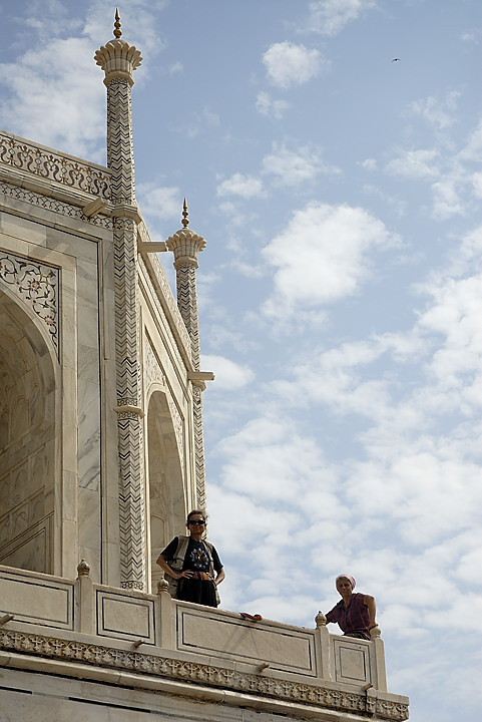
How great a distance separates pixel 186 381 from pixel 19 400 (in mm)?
4423

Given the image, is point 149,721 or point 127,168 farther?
point 127,168

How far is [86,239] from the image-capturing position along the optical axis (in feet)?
53.8

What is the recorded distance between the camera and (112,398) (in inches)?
612

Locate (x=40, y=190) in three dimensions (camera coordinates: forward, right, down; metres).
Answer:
(16.23, -2.28, -1.94)

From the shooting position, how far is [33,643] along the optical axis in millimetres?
11547

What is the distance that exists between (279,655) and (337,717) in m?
0.75

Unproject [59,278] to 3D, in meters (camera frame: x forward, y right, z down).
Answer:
(15.95, -2.03, -0.92)

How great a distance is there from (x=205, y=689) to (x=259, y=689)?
571mm

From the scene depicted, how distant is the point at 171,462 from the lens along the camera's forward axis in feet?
61.2

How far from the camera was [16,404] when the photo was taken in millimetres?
15930

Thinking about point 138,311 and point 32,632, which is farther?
point 138,311

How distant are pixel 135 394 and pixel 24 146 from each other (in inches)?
126

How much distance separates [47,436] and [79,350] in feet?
3.52

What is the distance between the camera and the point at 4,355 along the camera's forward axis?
631 inches

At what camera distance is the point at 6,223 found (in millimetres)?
15836

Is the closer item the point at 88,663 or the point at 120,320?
the point at 88,663

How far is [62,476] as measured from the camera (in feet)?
48.7

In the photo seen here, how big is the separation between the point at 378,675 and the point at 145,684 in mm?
2426

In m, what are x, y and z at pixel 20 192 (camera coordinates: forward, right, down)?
(16.09, -2.48, -1.90)

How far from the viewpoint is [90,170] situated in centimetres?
1680
